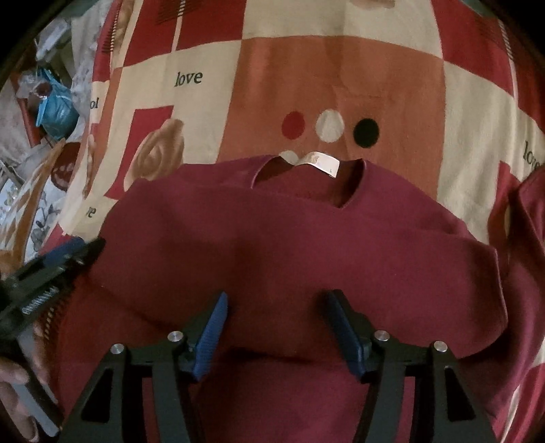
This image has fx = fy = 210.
Please tell me the depth of point x=327, y=132 as seen from the camera.
That's 19.7 centimeters.

Estimate how far from the lens point x=203, y=368 is.
I'd say 7.1 centimeters.

What's the distance from my viewpoint to point x=264, y=357?
That's 10.1 centimeters.

How much distance separates the camera from point x=362, y=302?
Point x=362, y=302 sits about 11.2 centimeters away.

